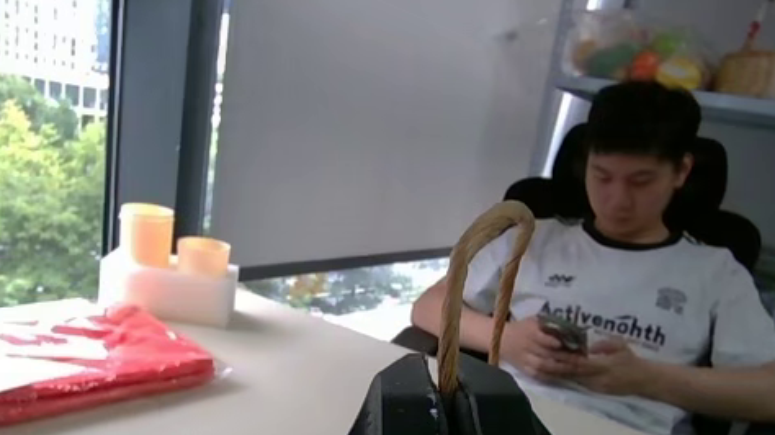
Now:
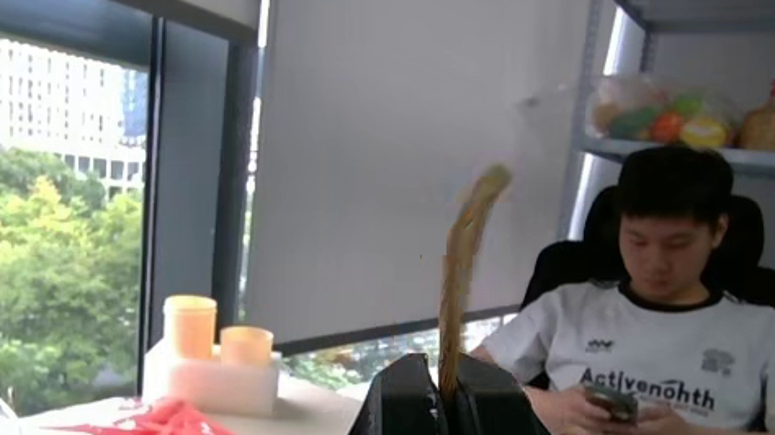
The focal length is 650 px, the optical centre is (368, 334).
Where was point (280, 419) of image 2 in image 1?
[236, 329]
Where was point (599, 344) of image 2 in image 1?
[559, 278]
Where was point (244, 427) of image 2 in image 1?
[198, 333]
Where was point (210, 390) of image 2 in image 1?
[165, 297]
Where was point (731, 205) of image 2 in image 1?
[697, 145]
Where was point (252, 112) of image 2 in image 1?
[220, 26]
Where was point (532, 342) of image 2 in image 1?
[493, 275]
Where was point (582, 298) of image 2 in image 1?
[547, 234]
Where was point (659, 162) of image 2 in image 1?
[628, 98]
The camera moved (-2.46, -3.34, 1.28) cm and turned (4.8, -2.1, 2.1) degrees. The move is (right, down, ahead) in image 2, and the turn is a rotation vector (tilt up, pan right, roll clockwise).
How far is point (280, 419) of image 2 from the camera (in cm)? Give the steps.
In image 1: (236, 329)
Lens distortion: small
Without the rotation = (236, 329) rotated by (-4.8, 2.1, -2.1) degrees = (261, 388)
Disparity in y = 388 - 419 = -31 px
Pixels from centre = 388 - 334 = 54 px
Depth = (focal length × move down - pixels from centre × move ahead) / disparity = (650 × (-3.34) - 54 × 1.28) / (-31) = (-2171 - 69.12) / (-31) = -2240.12 / (-31) = 72.3 cm
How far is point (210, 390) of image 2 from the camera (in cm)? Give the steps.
In image 1: (165, 297)
Lens distortion: small
Without the rotation = (165, 297) rotated by (-4.8, 2.1, -2.1) degrees = (191, 359)
Disparity in y = 359 - 390 = -31 px
Pixels from centre = 359 - 334 = 25 px
Depth = (focal length × move down - pixels from centre × move ahead) / disparity = (650 × (-3.34) - 25 × 1.28) / (-31) = (-2171 - 32) / (-31) = -2203 / (-31) = 71.1 cm
